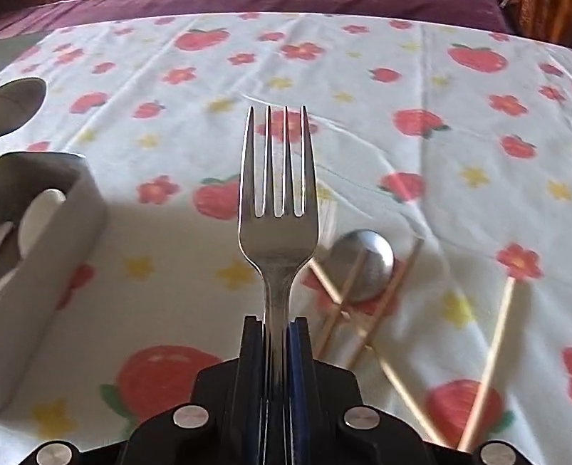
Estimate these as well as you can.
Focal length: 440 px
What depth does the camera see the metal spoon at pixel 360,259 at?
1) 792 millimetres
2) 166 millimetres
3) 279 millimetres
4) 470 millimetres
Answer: 3) 279 millimetres
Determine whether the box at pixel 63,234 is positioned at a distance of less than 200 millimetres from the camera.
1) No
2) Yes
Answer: 1) No
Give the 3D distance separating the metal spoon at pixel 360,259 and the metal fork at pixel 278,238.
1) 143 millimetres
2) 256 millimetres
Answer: 1) 143 millimetres
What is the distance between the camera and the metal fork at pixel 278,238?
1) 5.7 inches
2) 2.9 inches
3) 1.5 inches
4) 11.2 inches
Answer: 1) 5.7 inches
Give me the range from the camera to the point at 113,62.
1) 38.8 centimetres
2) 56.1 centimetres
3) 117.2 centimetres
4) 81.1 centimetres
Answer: 2) 56.1 centimetres
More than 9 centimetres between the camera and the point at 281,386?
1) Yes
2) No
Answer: 1) Yes
